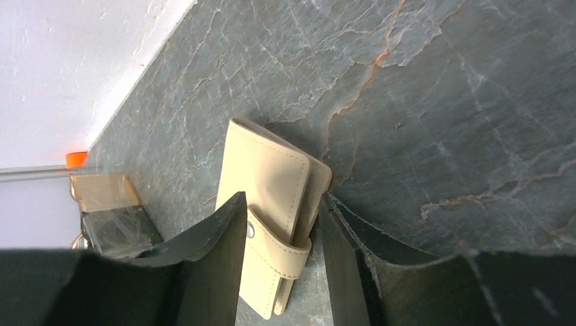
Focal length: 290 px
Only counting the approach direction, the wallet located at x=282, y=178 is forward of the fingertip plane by 9mm.
